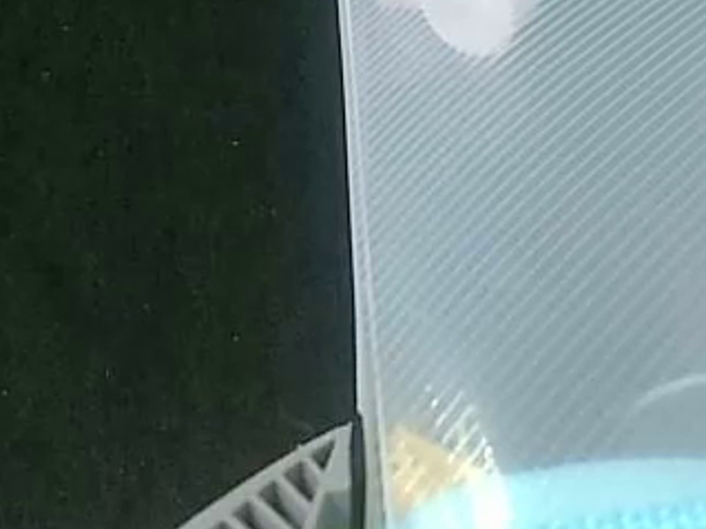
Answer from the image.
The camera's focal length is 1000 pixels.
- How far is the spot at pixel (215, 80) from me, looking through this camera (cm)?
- 25.2cm.
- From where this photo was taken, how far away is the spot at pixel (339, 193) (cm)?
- 24.9cm.
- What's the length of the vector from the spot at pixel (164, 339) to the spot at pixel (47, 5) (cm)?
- 8.5cm.
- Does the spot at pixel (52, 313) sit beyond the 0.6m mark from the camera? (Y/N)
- N.
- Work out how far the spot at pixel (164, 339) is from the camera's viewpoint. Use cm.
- 25.5cm.
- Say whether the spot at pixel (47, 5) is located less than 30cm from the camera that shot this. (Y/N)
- Y.
